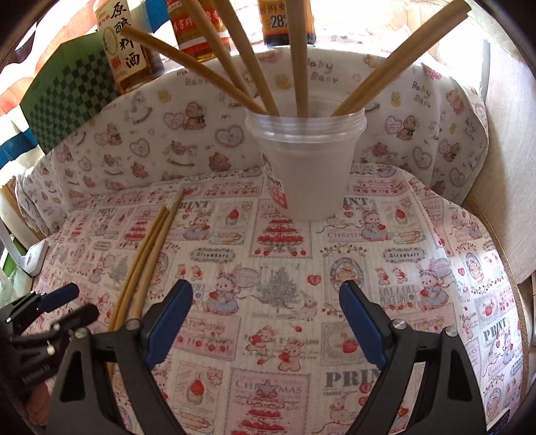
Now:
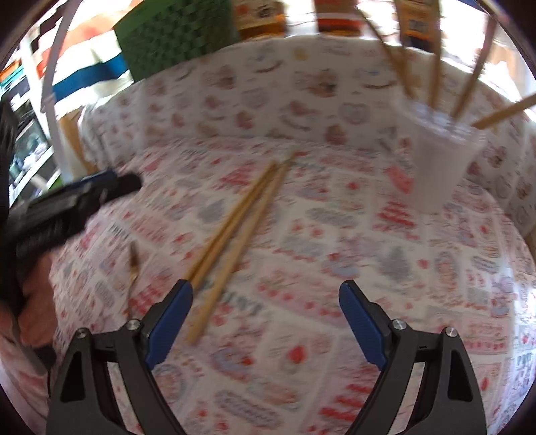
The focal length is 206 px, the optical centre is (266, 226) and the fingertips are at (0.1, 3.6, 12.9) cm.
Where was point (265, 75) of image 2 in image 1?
[142, 124]
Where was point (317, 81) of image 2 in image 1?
[187, 117]
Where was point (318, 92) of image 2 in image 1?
[190, 127]
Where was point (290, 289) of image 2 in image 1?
[181, 331]
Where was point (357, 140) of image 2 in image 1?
[240, 161]
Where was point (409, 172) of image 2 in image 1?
[280, 187]
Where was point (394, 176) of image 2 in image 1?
[272, 192]
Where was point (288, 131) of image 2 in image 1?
[177, 171]
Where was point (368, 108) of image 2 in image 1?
[240, 127]
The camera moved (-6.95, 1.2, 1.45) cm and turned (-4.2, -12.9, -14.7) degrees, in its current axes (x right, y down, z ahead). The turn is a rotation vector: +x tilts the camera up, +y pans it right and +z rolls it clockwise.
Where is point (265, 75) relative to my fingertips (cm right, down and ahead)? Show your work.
Same point in image 1: (142, 124)
Lens distortion: too large to triangulate
Estimated depth ≈ 20.4 cm
Right of the camera ≈ -0.1 cm
Down from the camera ≈ -18.7 cm
From the fingertips = (right, down, depth) − fingertips = (-0.1, -18.7, 20.4) − (0.1, 3.6, 12.9) = (-0.2, -22.3, 7.5) cm
Is that point where the fingertips would close? no
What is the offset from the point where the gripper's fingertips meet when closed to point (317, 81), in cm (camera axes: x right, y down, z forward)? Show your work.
Same point in image 1: (187, 117)
Lens distortion: too large to triangulate
Estimated depth ≈ 19.1 cm
Right of the camera ≈ 6.0 cm
Down from the camera ≈ -16.9 cm
From the fingertips = (right, down, depth) − fingertips = (6.0, -16.9, 19.1) − (0.1, 3.6, 12.9) = (5.9, -20.5, 6.2) cm
Is that point where the fingertips would close? no
